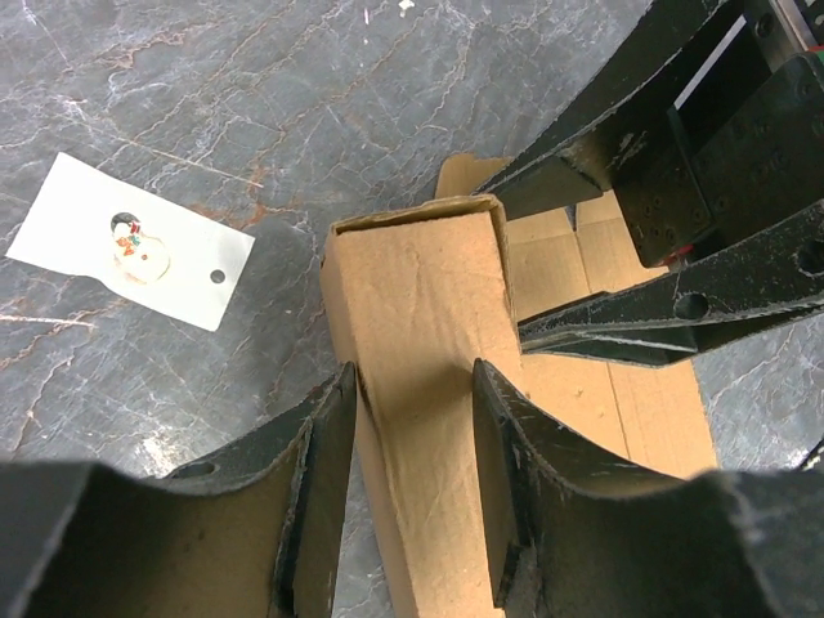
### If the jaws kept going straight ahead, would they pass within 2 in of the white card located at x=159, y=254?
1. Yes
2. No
2

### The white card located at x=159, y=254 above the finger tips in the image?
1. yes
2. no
1

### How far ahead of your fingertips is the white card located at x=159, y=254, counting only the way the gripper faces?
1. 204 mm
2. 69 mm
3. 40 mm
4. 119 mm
2

